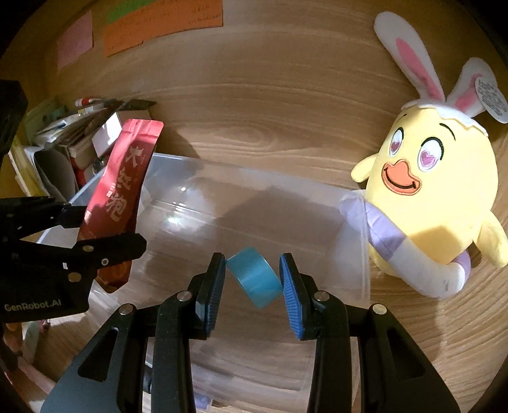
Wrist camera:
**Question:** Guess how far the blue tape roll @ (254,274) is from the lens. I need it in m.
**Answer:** 0.103 m

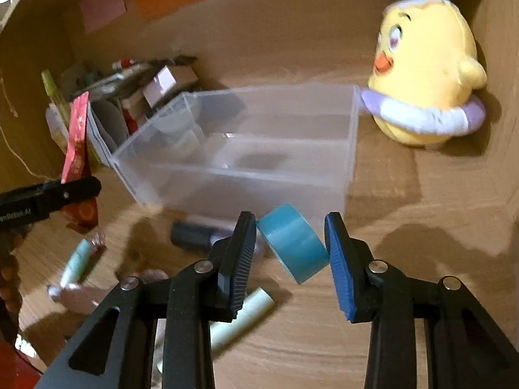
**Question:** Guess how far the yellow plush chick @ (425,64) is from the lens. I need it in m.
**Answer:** 0.202 m

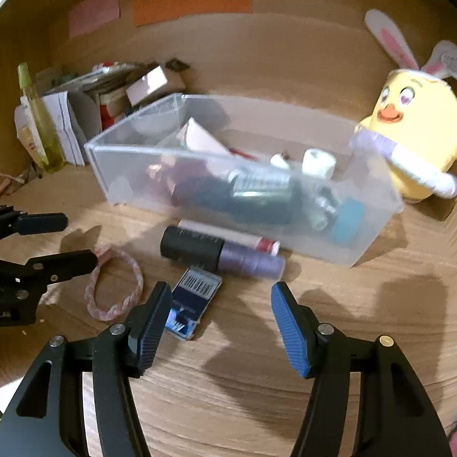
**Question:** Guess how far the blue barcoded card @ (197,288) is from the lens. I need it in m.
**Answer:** 0.147 m

